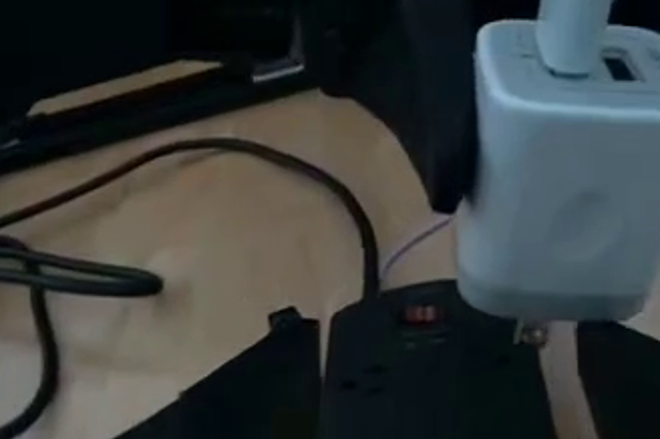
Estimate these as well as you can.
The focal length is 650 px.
To grasp the small white charger block near (592, 141), the jaws have to slide right.
